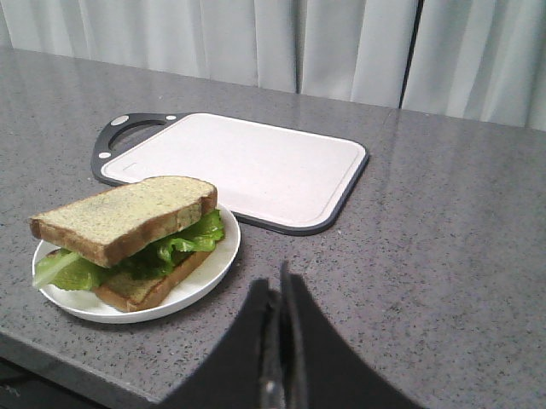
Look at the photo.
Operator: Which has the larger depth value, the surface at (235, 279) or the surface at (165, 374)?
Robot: the surface at (235, 279)
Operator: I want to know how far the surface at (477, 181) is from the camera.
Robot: ~54.3 centimetres
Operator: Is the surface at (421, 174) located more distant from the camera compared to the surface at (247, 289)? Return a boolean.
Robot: true
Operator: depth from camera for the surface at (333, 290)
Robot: ~37.4 centimetres
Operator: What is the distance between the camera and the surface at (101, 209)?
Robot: ~37.2 centimetres
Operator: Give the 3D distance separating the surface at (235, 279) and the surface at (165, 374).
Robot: ~10.5 centimetres
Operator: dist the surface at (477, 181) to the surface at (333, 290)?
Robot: ~28.8 centimetres
